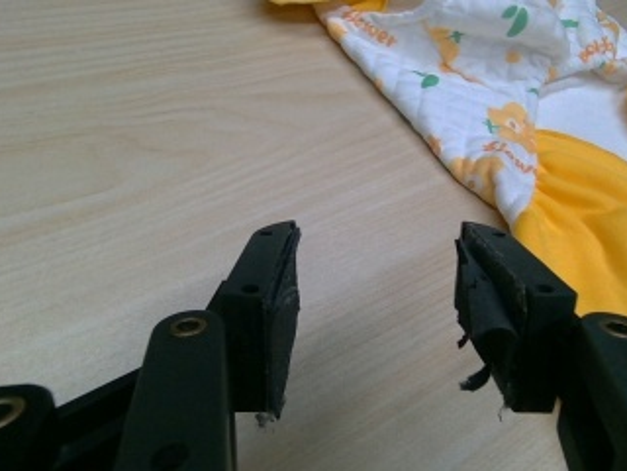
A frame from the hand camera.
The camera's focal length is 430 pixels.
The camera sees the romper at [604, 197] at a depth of 16.3 cm.
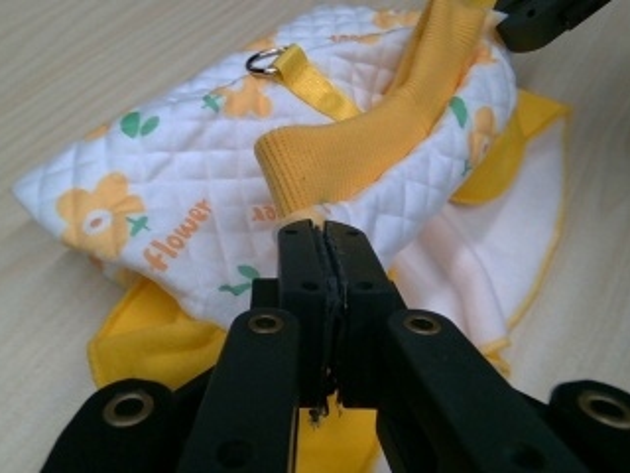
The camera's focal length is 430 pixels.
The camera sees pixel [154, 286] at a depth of 15.6 cm.
